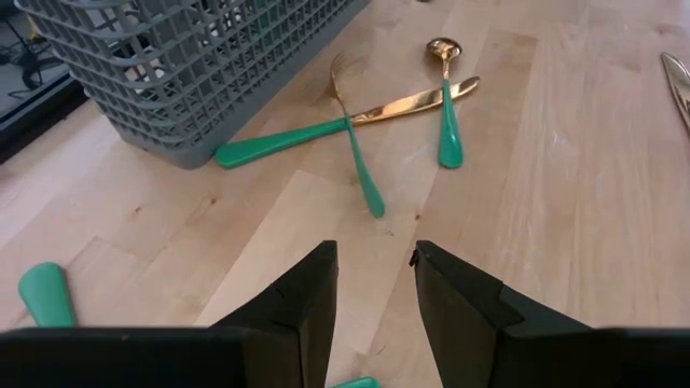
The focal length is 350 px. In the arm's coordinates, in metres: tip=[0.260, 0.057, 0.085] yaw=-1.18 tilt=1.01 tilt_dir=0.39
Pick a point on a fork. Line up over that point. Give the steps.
Fork: at (356, 152)
Where the gripper would land: (368, 339)
Offset right in the image: about -0.003 m
Offset up in the image: about 0.133 m
Image right, in the arm's axes = (cos(yaw), sin(yaw)) = (cos(-1.18), sin(-1.18)) = (0.381, -0.925)
Image up, in the arm's axes = (-sin(yaw), cos(yaw)) = (0.925, 0.381)
Move = offset right * image right + offset up * image up = -0.003 * (0.381, -0.925) + 0.133 * (0.925, 0.381) = (0.122, 0.053) m
Target = tip + move = (0.260, 0.057) + (0.122, 0.053) = (0.382, 0.110) m
Distance to move = sqrt(0.122^2 + 0.053^2) = 0.133 m
Lined up already (within 0.02 m)? 0.133 >= 0.02, so no
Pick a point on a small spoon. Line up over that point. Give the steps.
Small spoon: at (447, 109)
Where the gripper would land: (368, 339)
Offset right in the image: about 0.071 m
Offset up in the image: about 0.176 m
Image right, in the arm's axes = (cos(yaw), sin(yaw)) = (cos(-1.18), sin(-1.18)) = (0.381, -0.925)
Image up, in the arm's axes = (-sin(yaw), cos(yaw)) = (0.925, 0.381)
Move = offset right * image right + offset up * image up = 0.071 * (0.381, -0.925) + 0.176 * (0.925, 0.381) = (0.190, 0.001) m
Target = tip + move = (0.260, 0.057) + (0.190, 0.001) = (0.450, 0.058) m
Distance to move = sqrt(0.190^2 + 0.001^2) = 0.190 m
Lined up already (within 0.02 m)? 0.190 >= 0.02, so no
